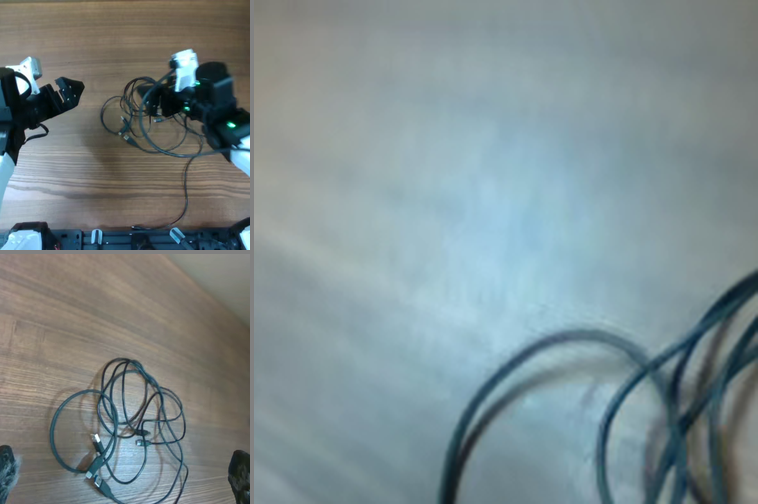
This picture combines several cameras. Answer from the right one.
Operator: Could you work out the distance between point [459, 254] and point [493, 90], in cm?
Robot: 8.7
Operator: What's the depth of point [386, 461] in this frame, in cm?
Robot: 34.6
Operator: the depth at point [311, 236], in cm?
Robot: 41.7
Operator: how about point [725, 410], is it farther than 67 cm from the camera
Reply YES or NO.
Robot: NO
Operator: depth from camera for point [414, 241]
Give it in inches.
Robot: 15.2
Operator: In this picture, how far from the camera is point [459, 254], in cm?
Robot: 37.2
